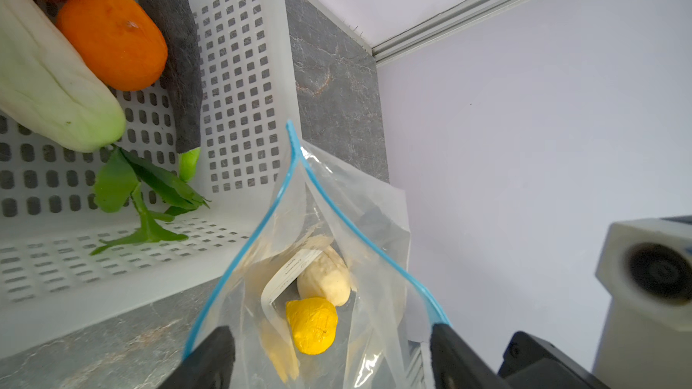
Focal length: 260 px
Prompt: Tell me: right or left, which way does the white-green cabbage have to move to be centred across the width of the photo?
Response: right

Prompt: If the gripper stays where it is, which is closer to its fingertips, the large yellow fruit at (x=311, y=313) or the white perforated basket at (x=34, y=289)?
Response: the white perforated basket

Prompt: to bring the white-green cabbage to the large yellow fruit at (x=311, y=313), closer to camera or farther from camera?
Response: farther

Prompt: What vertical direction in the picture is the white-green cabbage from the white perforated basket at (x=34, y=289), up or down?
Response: up

